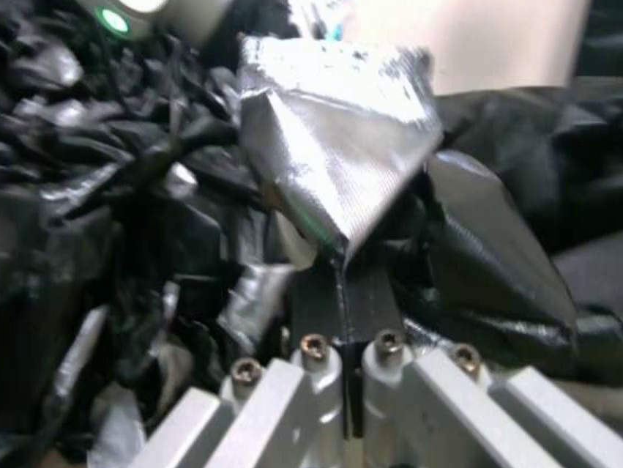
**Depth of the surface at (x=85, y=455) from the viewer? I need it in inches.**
16.0 in

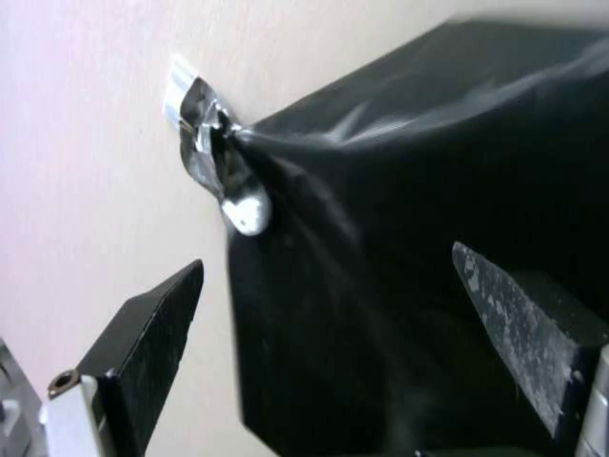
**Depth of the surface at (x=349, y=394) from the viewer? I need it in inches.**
9.4 in

